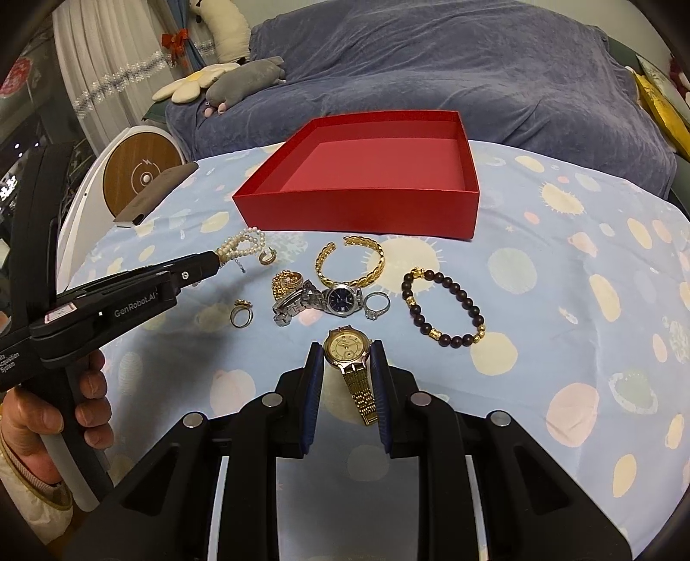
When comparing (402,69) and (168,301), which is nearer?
(168,301)

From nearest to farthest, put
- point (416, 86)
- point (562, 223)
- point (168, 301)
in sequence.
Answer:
1. point (168, 301)
2. point (562, 223)
3. point (416, 86)

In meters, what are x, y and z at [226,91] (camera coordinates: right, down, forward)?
(-0.544, -0.864, 0.901)

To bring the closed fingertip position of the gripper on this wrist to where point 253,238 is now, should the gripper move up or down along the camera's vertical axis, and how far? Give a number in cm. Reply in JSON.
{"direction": "up", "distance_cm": 7.1}

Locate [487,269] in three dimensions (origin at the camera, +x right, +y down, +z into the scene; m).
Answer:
(0.117, -0.009, 0.197)

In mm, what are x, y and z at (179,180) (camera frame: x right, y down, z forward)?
(-367, -221, 474)

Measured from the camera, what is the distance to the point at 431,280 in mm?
203

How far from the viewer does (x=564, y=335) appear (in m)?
0.14

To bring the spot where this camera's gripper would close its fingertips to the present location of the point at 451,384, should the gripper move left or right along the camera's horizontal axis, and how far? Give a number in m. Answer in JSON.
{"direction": "right", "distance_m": 0.065}

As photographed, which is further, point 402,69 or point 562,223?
point 402,69

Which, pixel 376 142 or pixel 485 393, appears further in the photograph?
pixel 376 142

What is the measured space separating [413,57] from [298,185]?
3.245 ft

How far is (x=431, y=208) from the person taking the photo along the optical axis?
20.4 cm

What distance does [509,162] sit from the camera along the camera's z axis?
0.968ft

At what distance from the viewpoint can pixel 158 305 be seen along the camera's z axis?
10.0 centimetres

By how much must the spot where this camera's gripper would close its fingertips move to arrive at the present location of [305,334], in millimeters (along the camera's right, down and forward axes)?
(-31, 3, 63)

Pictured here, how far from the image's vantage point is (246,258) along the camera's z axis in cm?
26.1

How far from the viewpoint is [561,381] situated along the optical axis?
12.5cm

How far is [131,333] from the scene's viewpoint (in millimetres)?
225

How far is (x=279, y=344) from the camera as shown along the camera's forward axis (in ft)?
0.62

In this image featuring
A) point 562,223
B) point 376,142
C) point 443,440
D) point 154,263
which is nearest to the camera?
point 443,440

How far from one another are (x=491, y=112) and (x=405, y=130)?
1.565 feet

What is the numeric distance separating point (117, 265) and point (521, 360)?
1.794 ft

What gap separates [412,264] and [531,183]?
8.47 inches

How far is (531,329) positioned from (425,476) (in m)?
0.16

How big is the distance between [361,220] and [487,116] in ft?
2.25

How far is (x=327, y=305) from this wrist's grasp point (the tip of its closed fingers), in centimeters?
7.0
